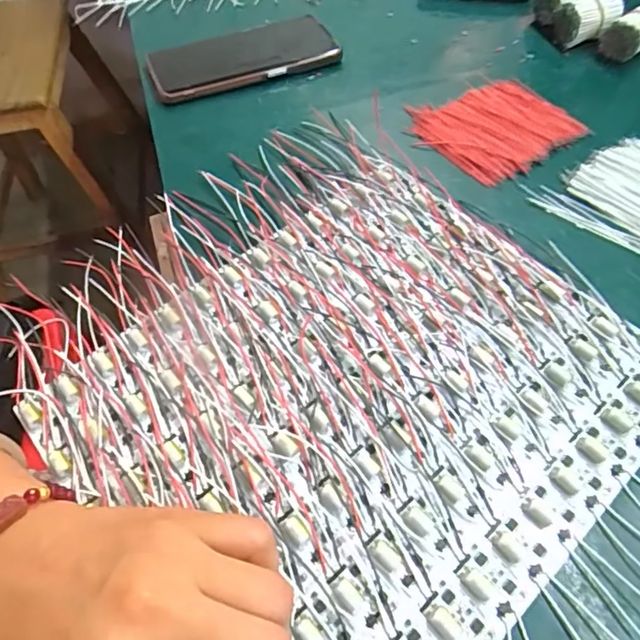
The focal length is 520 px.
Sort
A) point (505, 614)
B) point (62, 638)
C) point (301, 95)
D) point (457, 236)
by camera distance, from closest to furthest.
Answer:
point (62, 638) < point (505, 614) < point (457, 236) < point (301, 95)

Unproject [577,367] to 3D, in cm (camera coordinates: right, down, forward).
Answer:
(14.2, 2.6, 28.7)

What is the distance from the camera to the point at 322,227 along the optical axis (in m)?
0.35

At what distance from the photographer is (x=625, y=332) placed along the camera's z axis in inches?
11.68

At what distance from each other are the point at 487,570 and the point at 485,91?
350 mm

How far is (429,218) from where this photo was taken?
0.35 meters

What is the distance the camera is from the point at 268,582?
188 millimetres

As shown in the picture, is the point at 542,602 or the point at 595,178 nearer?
the point at 542,602

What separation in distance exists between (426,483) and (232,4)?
503 millimetres

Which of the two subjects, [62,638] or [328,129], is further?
[328,129]

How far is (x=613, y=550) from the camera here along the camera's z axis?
0.24m

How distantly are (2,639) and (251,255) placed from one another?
0.748 feet

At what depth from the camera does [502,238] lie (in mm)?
335

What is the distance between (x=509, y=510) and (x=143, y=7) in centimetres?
56.7

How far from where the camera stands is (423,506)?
0.25 metres

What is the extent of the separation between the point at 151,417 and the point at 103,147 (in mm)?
1419

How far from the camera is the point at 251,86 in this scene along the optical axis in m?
0.45

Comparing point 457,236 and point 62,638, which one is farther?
point 457,236

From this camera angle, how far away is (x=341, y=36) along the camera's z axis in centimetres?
49.9

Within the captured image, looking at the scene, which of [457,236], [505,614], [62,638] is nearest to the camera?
[62,638]

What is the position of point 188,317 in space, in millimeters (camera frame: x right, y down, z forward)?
(-79, -2, 313)

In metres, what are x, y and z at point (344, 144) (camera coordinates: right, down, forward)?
(0.018, -0.132, 0.391)

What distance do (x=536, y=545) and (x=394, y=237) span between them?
19.3 centimetres
